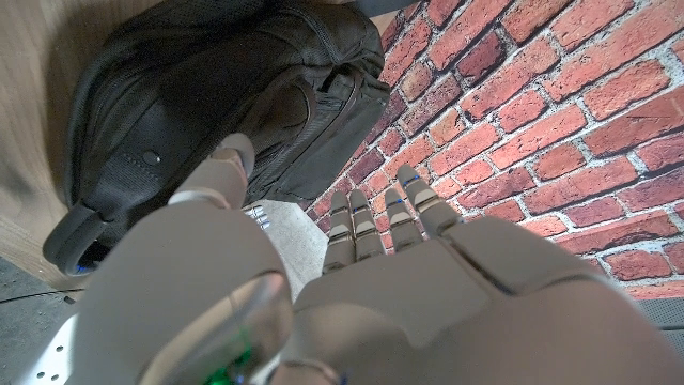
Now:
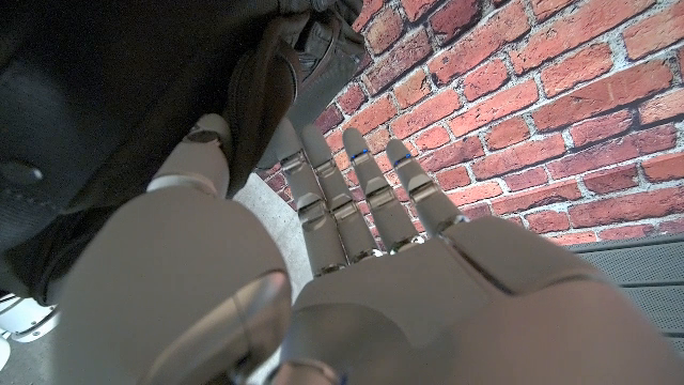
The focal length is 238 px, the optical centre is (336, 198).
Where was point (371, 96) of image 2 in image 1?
[408, 138]
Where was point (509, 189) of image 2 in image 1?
[574, 225]
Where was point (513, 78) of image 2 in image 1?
[552, 106]
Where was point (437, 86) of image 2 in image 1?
[471, 121]
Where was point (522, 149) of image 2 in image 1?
[579, 177]
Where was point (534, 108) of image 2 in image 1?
[585, 133]
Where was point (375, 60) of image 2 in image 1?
[410, 106]
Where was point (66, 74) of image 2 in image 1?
[182, 104]
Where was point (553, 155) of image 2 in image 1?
[622, 182]
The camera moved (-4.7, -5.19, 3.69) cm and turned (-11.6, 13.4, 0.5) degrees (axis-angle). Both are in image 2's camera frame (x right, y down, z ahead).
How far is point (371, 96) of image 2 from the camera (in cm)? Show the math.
Match in image 1: (408, 138)
Lens distortion: small, but non-square pixels can throw off triangulation
Depth by eye ~ 64.8 cm
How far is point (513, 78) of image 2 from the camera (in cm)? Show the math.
Match in image 1: (552, 106)
Lens distortion: small, but non-square pixels can throw off triangulation
Depth by eye ~ 49.2 cm
